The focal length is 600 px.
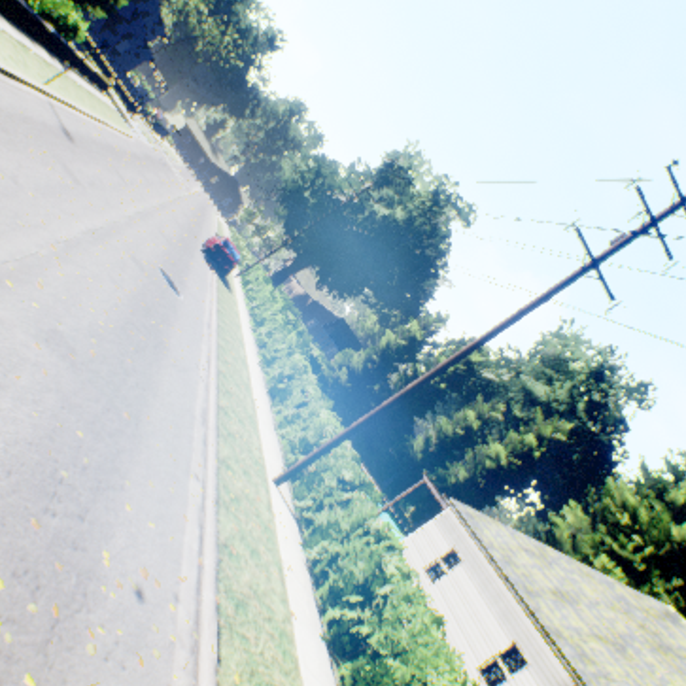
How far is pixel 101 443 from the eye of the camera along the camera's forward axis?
7149 mm

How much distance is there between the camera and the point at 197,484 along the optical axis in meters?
9.43

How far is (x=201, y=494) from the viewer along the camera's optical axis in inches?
368

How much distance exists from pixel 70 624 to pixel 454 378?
4702cm

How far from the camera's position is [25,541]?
4.85 meters

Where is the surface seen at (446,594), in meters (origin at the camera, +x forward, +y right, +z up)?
(22.45, 3.70, -8.95)

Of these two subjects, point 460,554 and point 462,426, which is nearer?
point 460,554

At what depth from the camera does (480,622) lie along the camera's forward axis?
20678 mm

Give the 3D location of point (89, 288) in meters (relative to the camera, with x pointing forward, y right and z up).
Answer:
(10.32, -4.39, 0.97)

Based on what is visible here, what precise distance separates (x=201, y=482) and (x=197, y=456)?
732 mm

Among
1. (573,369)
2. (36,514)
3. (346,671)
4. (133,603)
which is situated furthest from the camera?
(573,369)

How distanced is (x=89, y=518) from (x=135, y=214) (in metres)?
15.6

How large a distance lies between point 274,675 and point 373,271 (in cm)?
6220

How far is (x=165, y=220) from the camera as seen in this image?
26.4 m

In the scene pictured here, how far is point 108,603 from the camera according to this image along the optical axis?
17.8 feet

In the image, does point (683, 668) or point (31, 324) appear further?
point (683, 668)

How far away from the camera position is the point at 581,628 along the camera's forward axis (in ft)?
64.4

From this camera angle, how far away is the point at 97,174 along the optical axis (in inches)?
697

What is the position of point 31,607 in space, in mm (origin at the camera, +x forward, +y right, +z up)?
(4470, -2272, -1908)

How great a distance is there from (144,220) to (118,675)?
59.3 ft

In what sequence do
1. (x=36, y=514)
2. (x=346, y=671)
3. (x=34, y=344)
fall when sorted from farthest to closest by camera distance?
1. (x=346, y=671)
2. (x=34, y=344)
3. (x=36, y=514)

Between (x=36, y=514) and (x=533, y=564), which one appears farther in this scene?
(x=533, y=564)

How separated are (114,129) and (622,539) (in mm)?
45057
